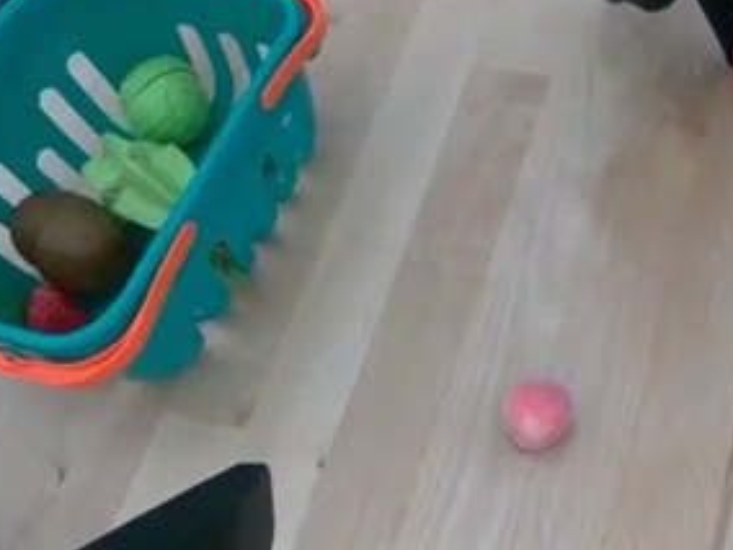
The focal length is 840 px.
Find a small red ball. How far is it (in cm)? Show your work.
Pixel: (540, 401)
Edge pixels: (504, 417), (571, 417)
Size in the image = 571 − 504 = 67 px
Actual size ≈ 3.1 cm
Distance from the camera = focal length × actual size / size in the image = 840 × 3.1 / 67 = 38.9 cm
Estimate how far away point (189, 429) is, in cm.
43.0
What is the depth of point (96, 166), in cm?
44.4
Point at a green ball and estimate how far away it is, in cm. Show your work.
Pixel: (161, 91)
Edge pixels: (144, 64), (185, 144)
Size in the image = √((185 − 144)² + (144 − 64)²) = 90 px
Actual size ≈ 4.9 cm
Distance from the camera = focal length × actual size / size in the image = 840 × 4.9 / 90 = 45.7 cm
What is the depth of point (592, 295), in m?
0.431
